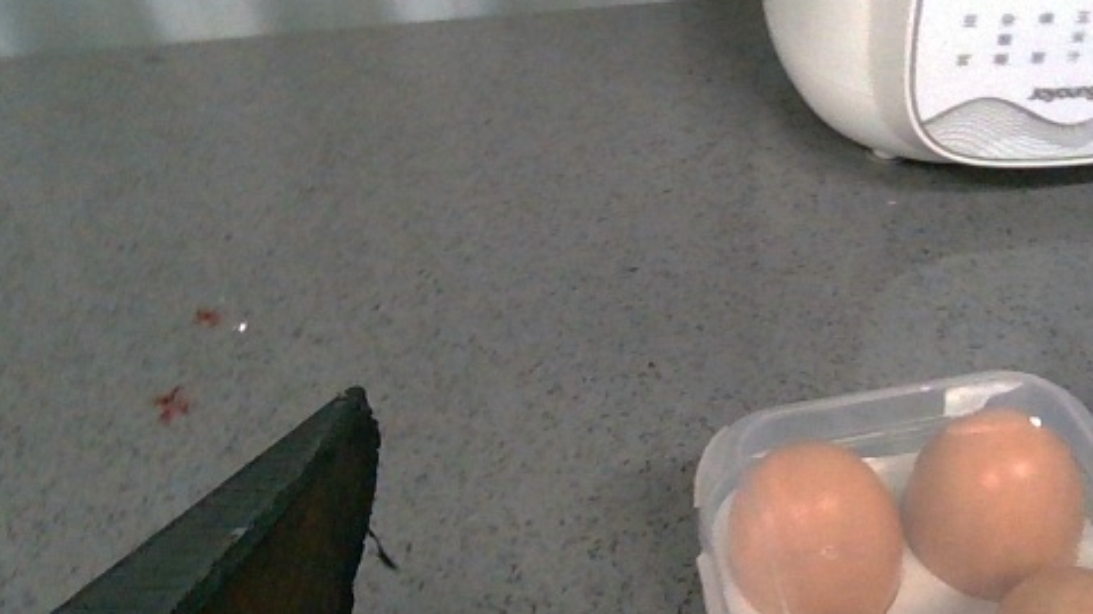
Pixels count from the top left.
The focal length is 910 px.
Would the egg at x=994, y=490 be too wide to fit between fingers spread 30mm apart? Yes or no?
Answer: yes
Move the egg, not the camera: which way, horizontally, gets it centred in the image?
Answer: left
